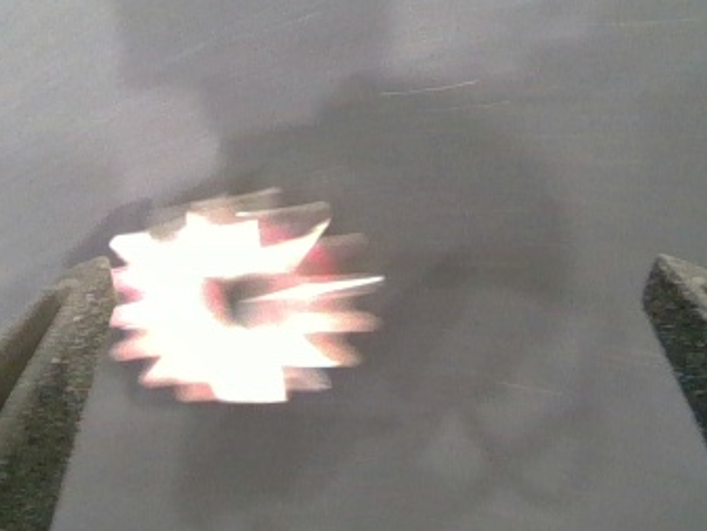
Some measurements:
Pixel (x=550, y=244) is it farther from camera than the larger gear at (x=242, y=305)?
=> Yes.
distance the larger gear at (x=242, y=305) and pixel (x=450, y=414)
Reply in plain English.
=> A string stretched from the larger gear at (x=242, y=305) to pixel (x=450, y=414) would measure 8.2 cm.
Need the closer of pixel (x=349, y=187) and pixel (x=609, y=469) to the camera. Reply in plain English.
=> Between pixel (x=349, y=187) and pixel (x=609, y=469), the lens is nearest to pixel (x=349, y=187).
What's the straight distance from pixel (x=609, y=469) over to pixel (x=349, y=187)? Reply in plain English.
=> The distance from pixel (x=609, y=469) to pixel (x=349, y=187) is 12.2 cm.
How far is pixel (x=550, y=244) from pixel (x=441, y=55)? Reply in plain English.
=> The straight-line distance between pixel (x=550, y=244) and pixel (x=441, y=55) is 5.7 cm.
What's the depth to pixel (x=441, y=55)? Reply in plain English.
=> Relative to the camera, pixel (x=441, y=55) sits at a depth of 16.6 cm.
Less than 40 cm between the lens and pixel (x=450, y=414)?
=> Yes.
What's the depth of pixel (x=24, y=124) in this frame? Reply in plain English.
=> Seen from the camera, pixel (x=24, y=124) lies at a depth of 16.3 cm.
